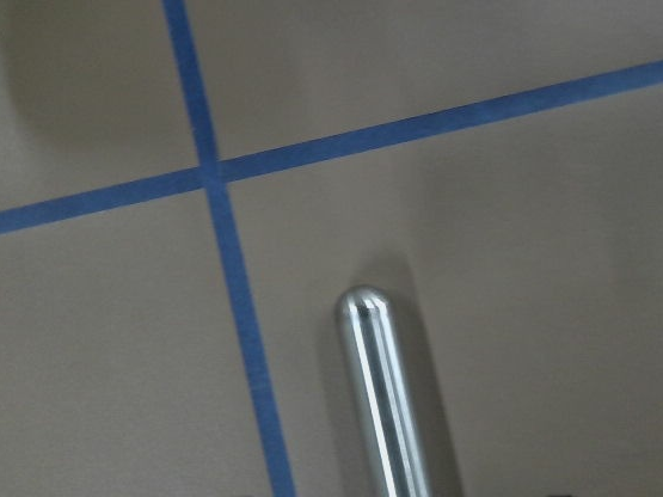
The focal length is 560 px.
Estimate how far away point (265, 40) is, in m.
0.241
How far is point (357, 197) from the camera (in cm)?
23.7
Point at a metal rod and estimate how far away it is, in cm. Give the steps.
Location: (396, 452)
Edge pixels: (357, 399), (407, 388)
Size in the image = sqrt((407 - 357)^2 + (399 - 388)^2) = 51 px
True size ≈ 2.1 cm
Depth = focal length * true size / size in the image = 560 * 2.1 / 51 = 23.1 cm
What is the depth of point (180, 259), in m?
0.239
